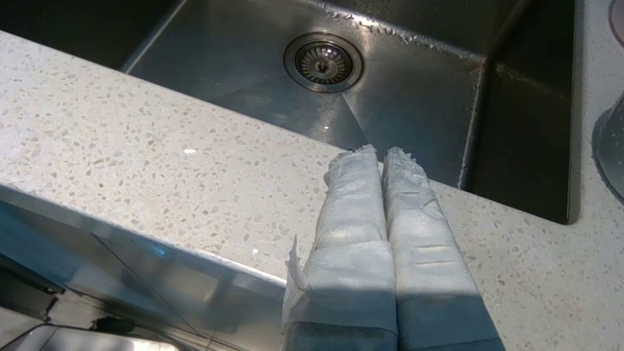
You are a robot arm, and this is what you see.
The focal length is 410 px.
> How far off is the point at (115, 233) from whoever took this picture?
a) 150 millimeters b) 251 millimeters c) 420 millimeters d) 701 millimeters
b
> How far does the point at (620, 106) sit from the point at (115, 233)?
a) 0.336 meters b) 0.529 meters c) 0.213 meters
a
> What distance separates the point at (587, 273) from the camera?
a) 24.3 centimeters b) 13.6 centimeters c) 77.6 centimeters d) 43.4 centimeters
a
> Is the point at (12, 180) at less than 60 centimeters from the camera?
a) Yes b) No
a
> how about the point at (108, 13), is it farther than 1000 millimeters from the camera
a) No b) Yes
a
